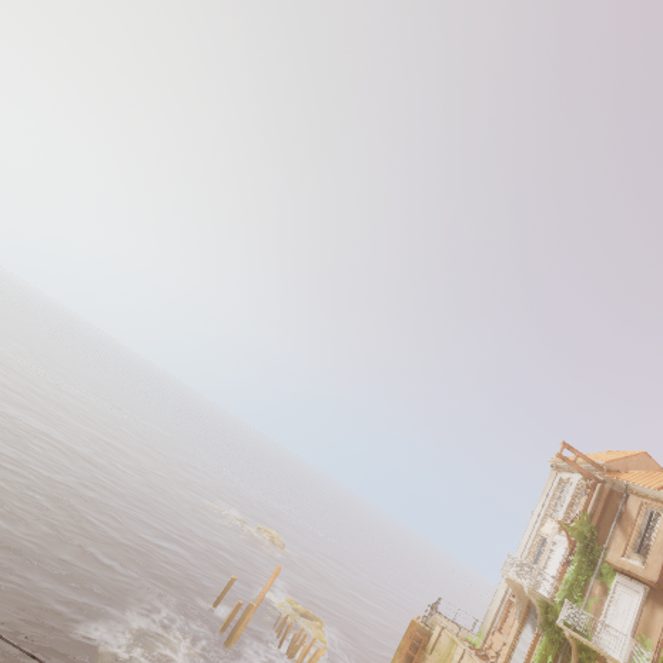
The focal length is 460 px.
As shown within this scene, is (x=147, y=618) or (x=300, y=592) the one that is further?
(x=300, y=592)

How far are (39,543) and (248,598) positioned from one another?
1955 centimetres

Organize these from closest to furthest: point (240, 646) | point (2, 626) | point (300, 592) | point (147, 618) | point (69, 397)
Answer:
point (2, 626)
point (147, 618)
point (240, 646)
point (300, 592)
point (69, 397)

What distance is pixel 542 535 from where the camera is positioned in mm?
29154

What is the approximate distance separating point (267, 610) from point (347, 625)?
16408 mm

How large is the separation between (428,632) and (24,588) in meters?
21.5

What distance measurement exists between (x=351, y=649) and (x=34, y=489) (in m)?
32.7

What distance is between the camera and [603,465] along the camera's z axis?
26.1 metres

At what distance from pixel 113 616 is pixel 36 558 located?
5.89 m

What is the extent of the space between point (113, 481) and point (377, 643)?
35.1 meters

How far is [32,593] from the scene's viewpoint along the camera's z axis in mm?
25913

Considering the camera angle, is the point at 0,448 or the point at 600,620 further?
the point at 0,448

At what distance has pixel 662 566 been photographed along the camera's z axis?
20731 millimetres

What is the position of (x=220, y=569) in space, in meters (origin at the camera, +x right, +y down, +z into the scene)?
(-10.35, 23.01, 46.26)

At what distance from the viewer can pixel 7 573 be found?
86.5 feet

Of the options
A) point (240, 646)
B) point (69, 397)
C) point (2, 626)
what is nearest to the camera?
point (2, 626)

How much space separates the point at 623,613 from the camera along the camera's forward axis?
70.0 feet

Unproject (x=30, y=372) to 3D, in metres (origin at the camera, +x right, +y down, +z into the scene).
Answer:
(-51.19, 6.97, 85.10)

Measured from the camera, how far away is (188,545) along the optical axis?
156ft

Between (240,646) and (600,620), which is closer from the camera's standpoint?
(600,620)

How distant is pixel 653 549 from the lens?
21.4 m

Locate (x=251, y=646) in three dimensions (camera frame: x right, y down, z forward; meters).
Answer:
(-5.48, 22.81, 34.54)

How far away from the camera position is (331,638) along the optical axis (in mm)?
46200
